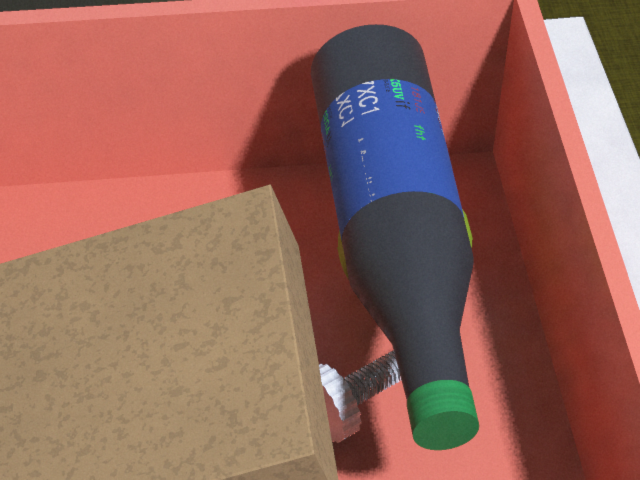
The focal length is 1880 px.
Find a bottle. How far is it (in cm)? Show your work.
Location: (400, 217)
Opposite edges: (343, 249), (465, 225)
Size in the image = sqrt((465 - 343)^2 + (249 - 225)^2) = 124 px
Physical size: about 5.9 cm
Distance from the camera = focal length * physical size / size in the image = 1880 * 5.9 / 124 = 89.5 cm
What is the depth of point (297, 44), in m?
1.006
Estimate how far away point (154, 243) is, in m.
0.858
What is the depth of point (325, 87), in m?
0.949
